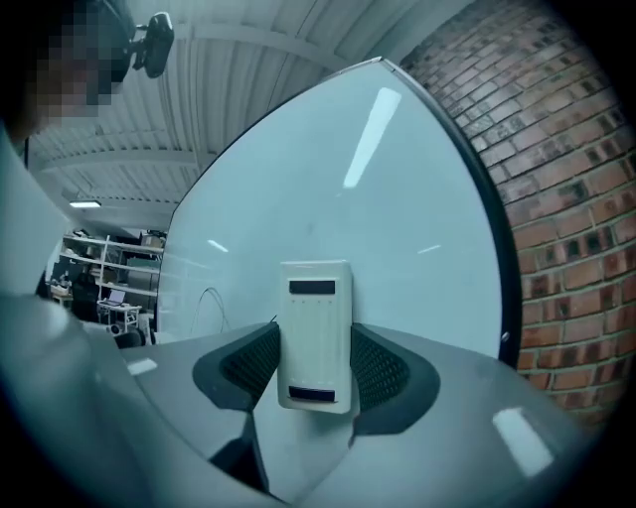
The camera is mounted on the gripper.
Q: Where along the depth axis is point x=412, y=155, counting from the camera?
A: 113 mm
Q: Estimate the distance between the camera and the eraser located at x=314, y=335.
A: 92 mm
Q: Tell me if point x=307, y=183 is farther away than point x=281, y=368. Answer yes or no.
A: yes
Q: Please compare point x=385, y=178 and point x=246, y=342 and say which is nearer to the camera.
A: point x=246, y=342
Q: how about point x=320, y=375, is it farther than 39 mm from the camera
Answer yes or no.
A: yes
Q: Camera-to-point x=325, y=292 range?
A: 97 mm
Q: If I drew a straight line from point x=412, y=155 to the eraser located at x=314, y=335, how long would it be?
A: 175 mm
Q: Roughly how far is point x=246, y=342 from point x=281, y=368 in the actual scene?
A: 48 mm
